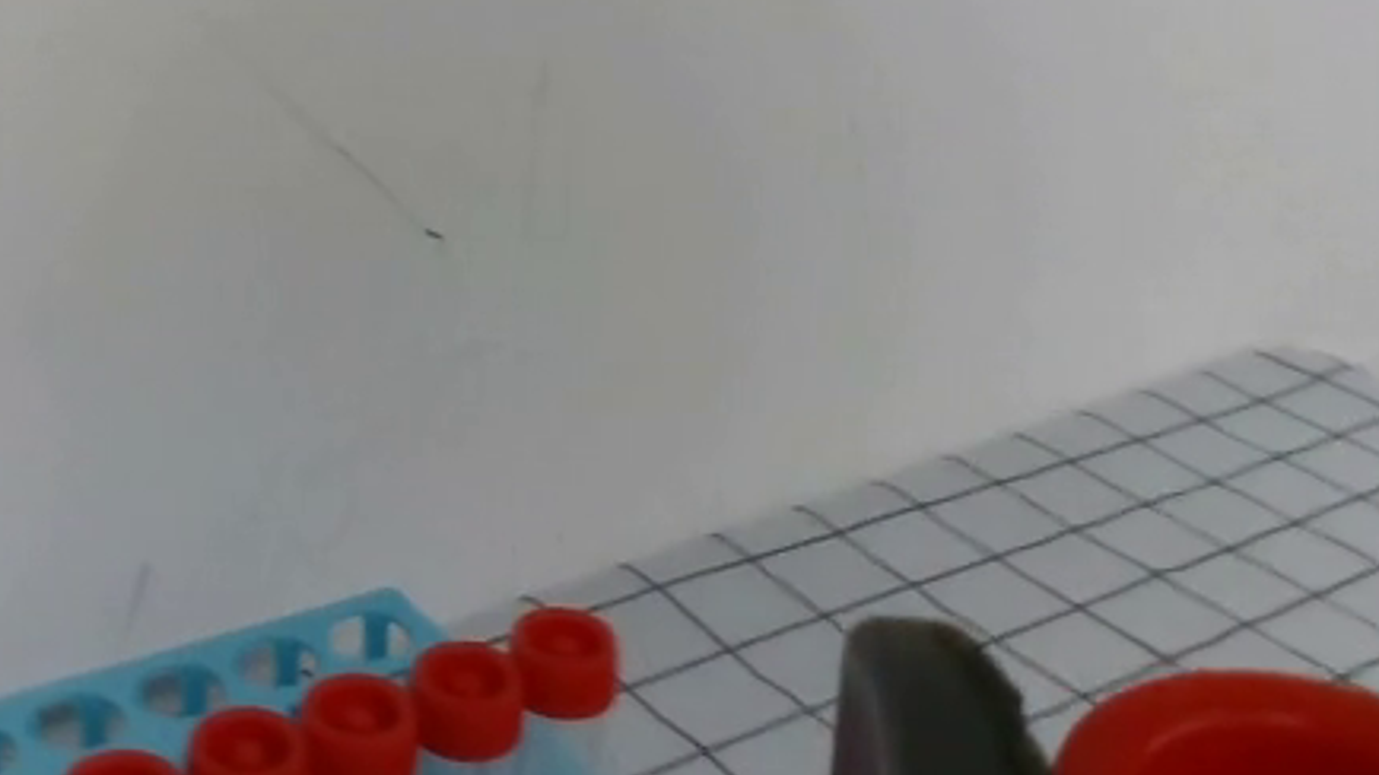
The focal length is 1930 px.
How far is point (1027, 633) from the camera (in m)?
0.702
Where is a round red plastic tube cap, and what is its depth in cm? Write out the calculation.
Position in the image: (465, 681)
Endpoints: (467, 643), (467, 760)
Size in pixels = 760 − 643 = 117 px
Real size ≈ 3.0 cm
Depth = focal length × real size / size in pixels = 1930 × 3.0 / 117 = 49.5 cm
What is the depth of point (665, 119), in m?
0.652
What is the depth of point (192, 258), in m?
0.561
